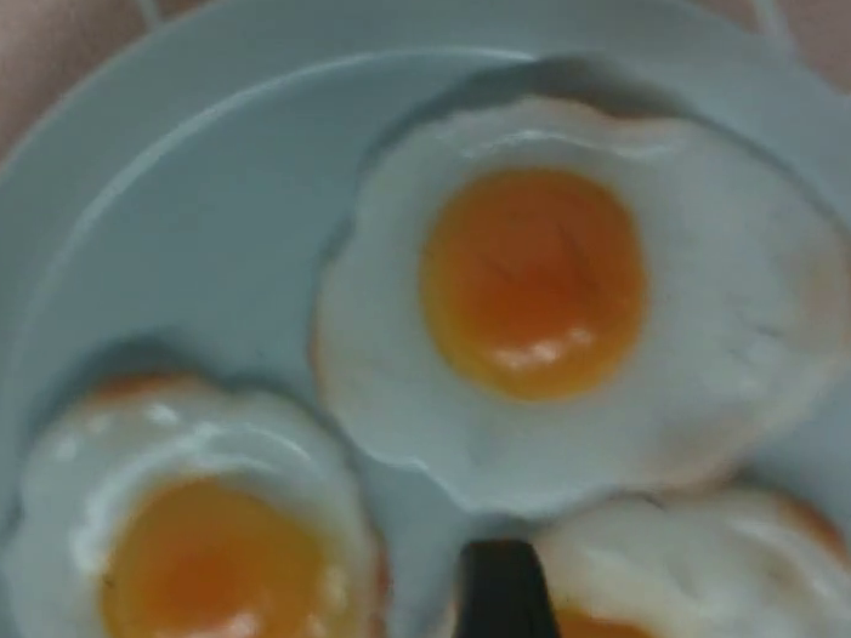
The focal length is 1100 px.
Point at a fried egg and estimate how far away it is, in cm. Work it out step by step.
Position in the image: (594, 301)
Opposite edges: (560, 511), (623, 121)
Apparent span = sqrt((623 - 560)^2 + (511 - 121)^2) = 395 px
Actual span ≈ 6.6 cm
Depth = focal length * actual span / apparent span = 1100 * 6.6 / 395 = 18.4 cm
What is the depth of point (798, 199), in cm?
17.5
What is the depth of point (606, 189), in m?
0.177
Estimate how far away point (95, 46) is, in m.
0.195
